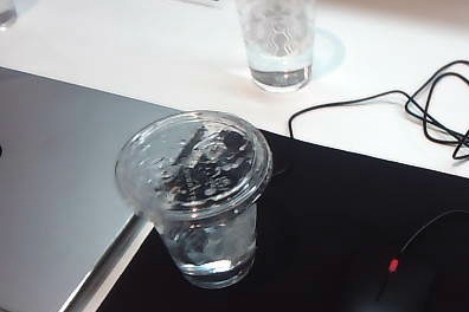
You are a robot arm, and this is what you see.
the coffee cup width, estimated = 3.5 inches
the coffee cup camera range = 12.5 inches
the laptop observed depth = 17.7 inches
